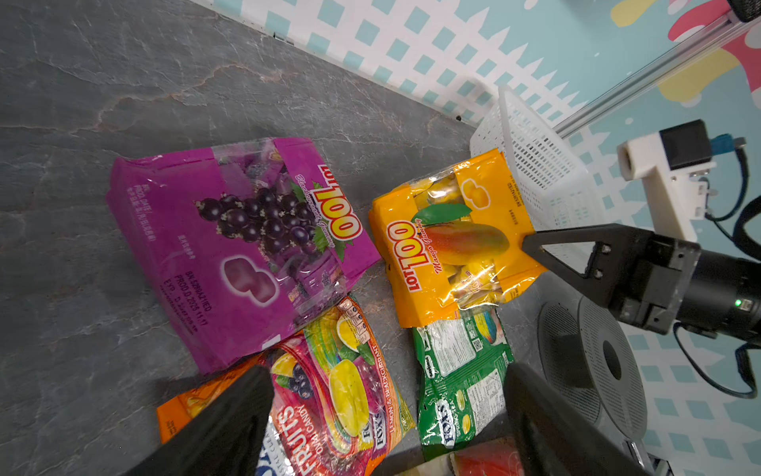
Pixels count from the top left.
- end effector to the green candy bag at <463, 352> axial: 0.156 m
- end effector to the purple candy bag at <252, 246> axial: 0.101 m
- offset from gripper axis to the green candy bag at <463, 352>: right 0.093 m and down 0.172 m
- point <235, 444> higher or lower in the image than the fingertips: lower
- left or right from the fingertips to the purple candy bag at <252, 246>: left
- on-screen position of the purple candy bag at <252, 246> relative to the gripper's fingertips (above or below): above
